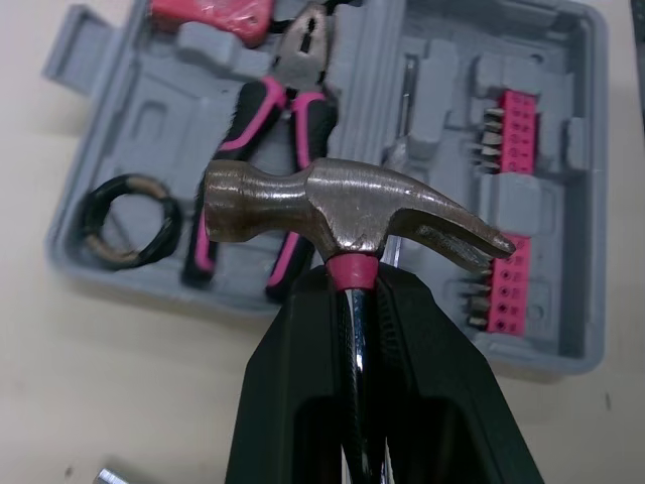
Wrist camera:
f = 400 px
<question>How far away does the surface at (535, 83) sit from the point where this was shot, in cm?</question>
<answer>20.2 cm.</answer>
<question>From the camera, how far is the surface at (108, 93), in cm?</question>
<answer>19.9 cm.</answer>
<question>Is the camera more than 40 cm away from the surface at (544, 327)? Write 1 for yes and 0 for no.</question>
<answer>0</answer>
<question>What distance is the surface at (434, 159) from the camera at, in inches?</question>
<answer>7.5 in.</answer>
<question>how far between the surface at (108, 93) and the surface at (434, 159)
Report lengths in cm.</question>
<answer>16.6 cm.</answer>
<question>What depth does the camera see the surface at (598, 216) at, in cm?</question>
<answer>18.0 cm.</answer>
